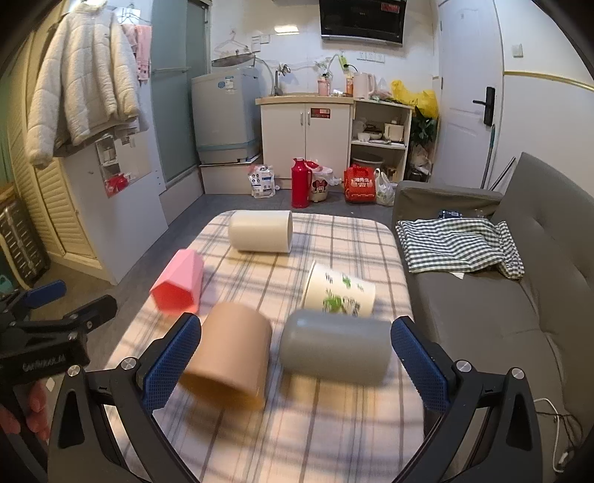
Depth to the cream cup at pixel <260, 231>, please.
A: 178 mm
B: 510 mm
C: 359 mm
D: 253 mm
C: 359 mm
Is the grey cup at pixel <334, 346> in excess of 500 mm from the lens?
A: Yes
B: No
B: No
Not the pixel distance, the real one: how far is the cream cup at pixel <260, 231> from point <447, 121>?
A: 1902 mm
B: 968 mm
A: 1902 mm
What's the depth of the checked cloth at pixel <460, 242> in this frame?
A: 2243 mm
B: 4085 mm
C: 1231 mm
D: 676 mm
D: 676 mm
Along the viewing direction, how far away is the plaid-covered table at pixel <316, 427>?
A: 174 mm
B: 290 mm
A: 174 mm
please estimate depth for the red thermos at pixel <300, 182>
A: 566 mm
B: 1545 mm
C: 343 mm
D: 936 mm
B: 1545 mm
